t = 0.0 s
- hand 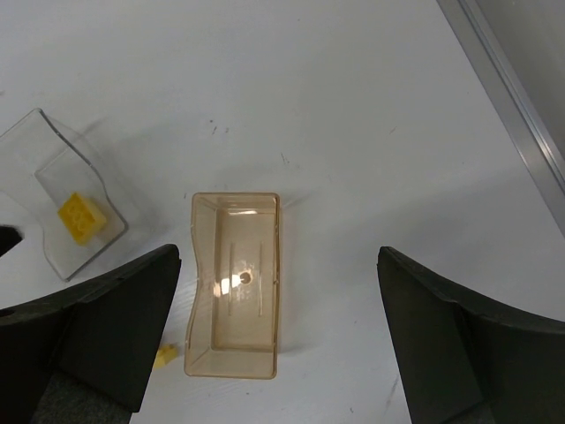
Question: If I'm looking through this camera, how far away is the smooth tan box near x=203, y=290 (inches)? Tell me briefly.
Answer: About 14.0 inches.

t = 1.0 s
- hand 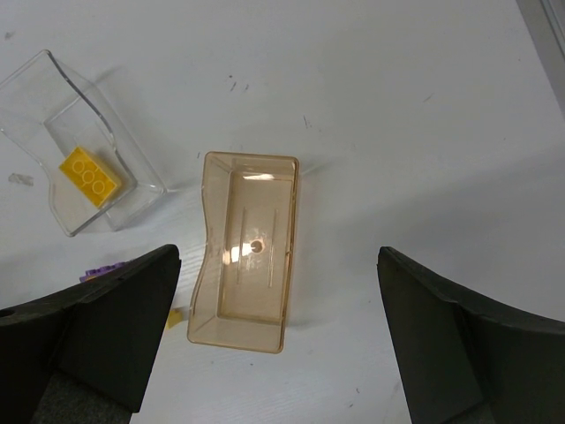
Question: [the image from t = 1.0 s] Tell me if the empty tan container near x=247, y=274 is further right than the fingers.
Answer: No.

